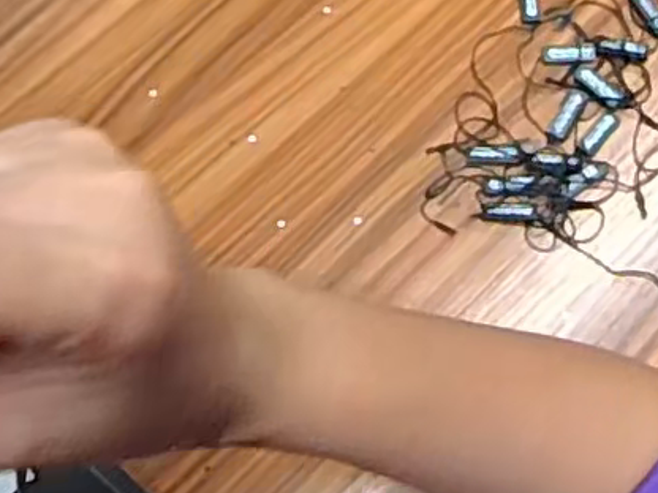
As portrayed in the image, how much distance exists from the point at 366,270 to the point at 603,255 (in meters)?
0.119

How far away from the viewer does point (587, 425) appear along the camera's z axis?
12.48 inches

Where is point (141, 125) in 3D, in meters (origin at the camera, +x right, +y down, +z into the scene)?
(-0.094, -0.062, 0.502)

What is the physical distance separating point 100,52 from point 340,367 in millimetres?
312

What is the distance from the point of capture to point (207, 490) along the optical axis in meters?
0.453

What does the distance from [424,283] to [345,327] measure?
191 millimetres

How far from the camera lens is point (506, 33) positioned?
490mm

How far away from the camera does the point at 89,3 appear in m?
0.526

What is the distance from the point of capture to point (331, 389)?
262 millimetres

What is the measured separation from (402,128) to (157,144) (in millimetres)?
126

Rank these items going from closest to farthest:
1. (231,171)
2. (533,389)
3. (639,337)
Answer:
1. (533,389)
2. (639,337)
3. (231,171)

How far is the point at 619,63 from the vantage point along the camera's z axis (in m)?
0.476

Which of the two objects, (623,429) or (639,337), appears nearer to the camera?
(623,429)

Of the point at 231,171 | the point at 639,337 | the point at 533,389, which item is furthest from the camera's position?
the point at 231,171

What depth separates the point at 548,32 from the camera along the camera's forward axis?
0.486m

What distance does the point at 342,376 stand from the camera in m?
0.265

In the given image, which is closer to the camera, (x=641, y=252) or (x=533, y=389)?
(x=533, y=389)

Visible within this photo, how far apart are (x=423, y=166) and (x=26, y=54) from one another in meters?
0.218

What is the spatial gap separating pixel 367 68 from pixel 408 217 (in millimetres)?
87

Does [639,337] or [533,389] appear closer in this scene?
[533,389]

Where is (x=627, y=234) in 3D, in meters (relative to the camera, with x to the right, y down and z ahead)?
(0.150, -0.006, 0.455)

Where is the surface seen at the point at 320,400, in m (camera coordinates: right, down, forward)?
(-0.002, 0.042, 0.260)

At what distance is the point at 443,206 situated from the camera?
469mm
